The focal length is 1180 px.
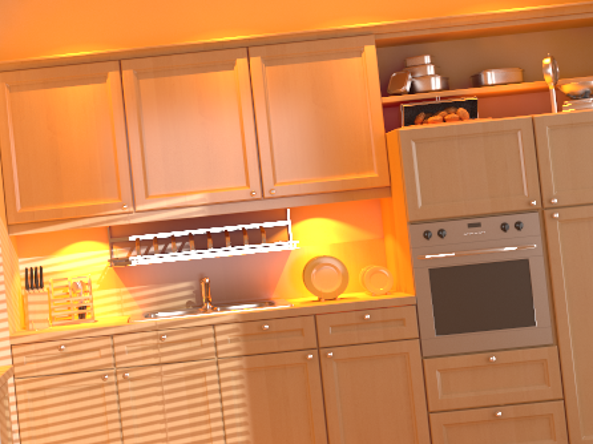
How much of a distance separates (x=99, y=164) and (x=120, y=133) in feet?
0.57

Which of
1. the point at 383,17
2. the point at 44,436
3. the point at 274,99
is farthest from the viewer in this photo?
the point at 383,17

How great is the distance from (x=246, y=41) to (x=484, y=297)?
5.20 feet

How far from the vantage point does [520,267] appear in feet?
17.6

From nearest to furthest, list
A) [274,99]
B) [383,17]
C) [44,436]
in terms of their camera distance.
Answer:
1. [44,436]
2. [274,99]
3. [383,17]

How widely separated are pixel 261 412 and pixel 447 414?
2.68 feet

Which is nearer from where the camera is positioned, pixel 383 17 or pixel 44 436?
pixel 44 436

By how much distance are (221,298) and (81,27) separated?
4.95ft

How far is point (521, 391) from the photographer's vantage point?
536 centimetres

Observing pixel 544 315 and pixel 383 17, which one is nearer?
pixel 544 315

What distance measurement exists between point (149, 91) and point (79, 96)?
0.33 m

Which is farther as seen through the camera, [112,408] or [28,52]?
[28,52]

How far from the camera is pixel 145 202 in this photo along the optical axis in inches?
214

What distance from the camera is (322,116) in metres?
5.55

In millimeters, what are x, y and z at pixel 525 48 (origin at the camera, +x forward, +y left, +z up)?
(5995, -1124, 860)

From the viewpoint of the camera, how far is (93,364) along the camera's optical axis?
514 cm

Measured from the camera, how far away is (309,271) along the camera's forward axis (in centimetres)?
551

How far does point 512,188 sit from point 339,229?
0.91 m

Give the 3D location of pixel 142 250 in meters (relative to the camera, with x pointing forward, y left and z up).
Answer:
(5.77, 0.75, -0.14)

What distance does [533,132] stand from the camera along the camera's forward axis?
5.40 meters

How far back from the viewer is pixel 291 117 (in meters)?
5.53

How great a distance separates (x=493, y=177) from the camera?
5365mm

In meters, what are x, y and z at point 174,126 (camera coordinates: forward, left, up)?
(5.47, 0.57, 0.44)
